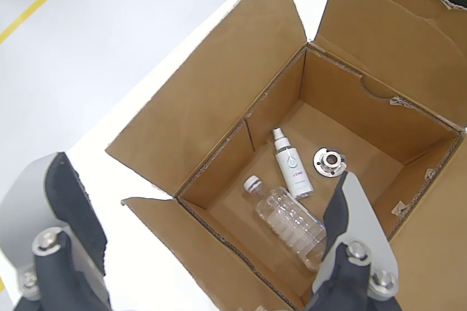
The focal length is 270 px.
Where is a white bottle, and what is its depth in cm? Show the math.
Pixel: (296, 176)
Opposite edges: (276, 128), (304, 197)
Size in pixels = √((304 − 276)² + (197 − 128)²) = 74 px
Real size ≈ 13.5 cm
Depth = focal length × real size ÷ size in pixels = 270 × 13.5 ÷ 74 = 49.3 cm
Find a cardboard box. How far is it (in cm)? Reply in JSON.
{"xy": [399, 68], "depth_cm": 32.1}
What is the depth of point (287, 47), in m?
0.371
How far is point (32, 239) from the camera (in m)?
0.083
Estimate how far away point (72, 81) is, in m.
1.545
